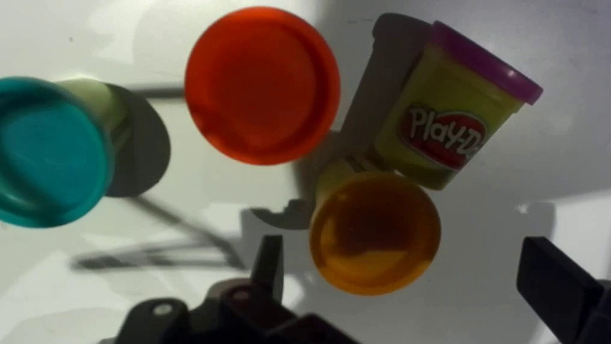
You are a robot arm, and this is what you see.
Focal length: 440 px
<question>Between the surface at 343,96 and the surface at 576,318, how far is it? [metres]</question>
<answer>0.126</answer>
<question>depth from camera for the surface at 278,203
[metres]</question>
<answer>0.219</answer>
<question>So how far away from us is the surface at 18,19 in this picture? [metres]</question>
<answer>0.186</answer>
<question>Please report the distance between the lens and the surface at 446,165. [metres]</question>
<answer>0.174</answer>
